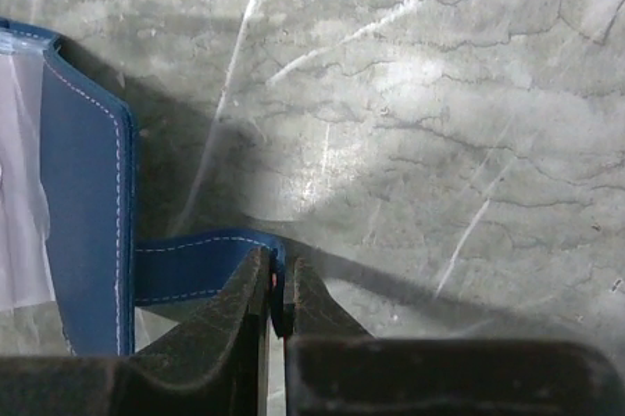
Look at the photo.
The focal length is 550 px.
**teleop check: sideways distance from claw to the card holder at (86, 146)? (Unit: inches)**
Left by 2.0 in.

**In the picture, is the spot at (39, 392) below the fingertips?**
Yes.

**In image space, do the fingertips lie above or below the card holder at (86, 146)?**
Below.

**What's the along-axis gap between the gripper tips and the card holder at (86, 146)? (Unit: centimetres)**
Approx. 1.4 cm.

